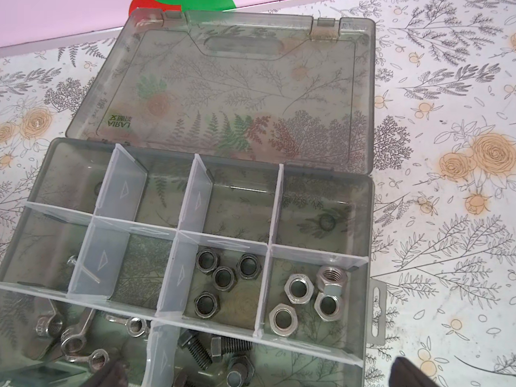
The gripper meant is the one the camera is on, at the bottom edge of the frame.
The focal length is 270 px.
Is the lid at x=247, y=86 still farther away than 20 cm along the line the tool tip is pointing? yep
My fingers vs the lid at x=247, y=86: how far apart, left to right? 1.5 cm left
